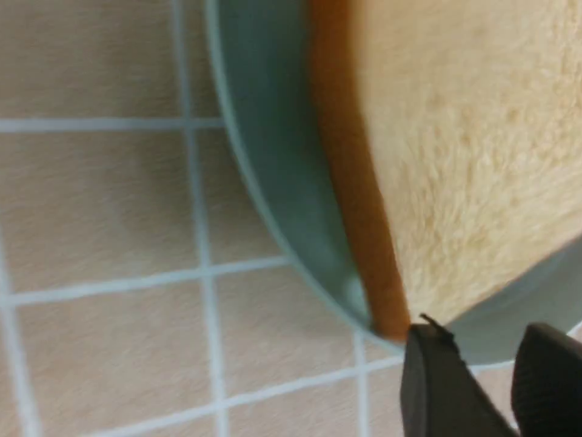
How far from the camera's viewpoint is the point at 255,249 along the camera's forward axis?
0.489 ft

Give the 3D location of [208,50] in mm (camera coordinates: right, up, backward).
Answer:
(-20, 41, -135)

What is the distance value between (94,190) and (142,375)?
49mm

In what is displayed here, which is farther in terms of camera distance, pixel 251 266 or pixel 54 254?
pixel 251 266

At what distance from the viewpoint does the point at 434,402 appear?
0.088 metres

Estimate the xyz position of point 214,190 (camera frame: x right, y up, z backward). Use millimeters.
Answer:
(-20, 7, -141)

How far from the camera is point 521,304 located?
7.93 inches

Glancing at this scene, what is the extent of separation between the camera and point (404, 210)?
0.439 feet

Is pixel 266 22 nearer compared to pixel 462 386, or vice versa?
pixel 462 386

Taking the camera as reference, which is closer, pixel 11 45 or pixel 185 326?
pixel 11 45

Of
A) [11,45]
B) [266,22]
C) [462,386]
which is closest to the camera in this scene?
[462,386]

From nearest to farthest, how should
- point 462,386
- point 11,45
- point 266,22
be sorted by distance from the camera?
point 462,386 < point 11,45 < point 266,22

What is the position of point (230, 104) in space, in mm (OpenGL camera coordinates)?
(-14, 26, -126)

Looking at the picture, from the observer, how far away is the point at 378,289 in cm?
14.1

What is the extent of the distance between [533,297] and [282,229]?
114 millimetres

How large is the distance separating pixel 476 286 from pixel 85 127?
107 millimetres

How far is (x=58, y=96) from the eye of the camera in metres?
0.118

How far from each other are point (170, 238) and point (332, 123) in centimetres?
4.9

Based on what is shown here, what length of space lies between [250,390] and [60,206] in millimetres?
74

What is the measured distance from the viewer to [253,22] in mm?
133

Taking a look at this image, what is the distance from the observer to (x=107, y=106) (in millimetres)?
123

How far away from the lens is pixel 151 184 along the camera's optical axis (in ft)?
0.430
